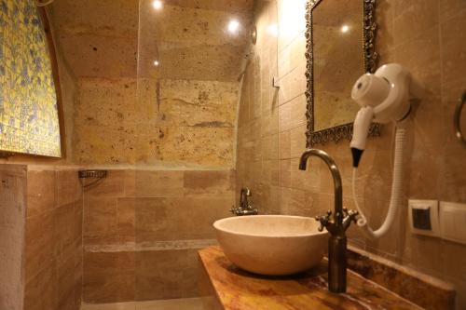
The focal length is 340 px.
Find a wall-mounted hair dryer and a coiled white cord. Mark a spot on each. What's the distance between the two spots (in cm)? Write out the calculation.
Wall-mounted hair dryer: at (381, 110), depth ≈ 87.7 cm
Coiled white cord: at (393, 189), depth ≈ 90.8 cm
Difference in the image plane ≈ 21.1 cm
Depth difference = 90.8 − 87.7 = 3.1 cm
Distance = √(difference in the image plane² + depth difference²) = √(21.1² + 3.1²) = 21.3 cm
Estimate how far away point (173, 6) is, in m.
2.325
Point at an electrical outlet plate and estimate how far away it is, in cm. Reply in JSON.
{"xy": [421, 212], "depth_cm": 85.7}
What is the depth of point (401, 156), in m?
0.903
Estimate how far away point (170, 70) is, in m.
2.462
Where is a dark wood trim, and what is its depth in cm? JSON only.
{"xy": [56, 77], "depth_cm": 221.8}
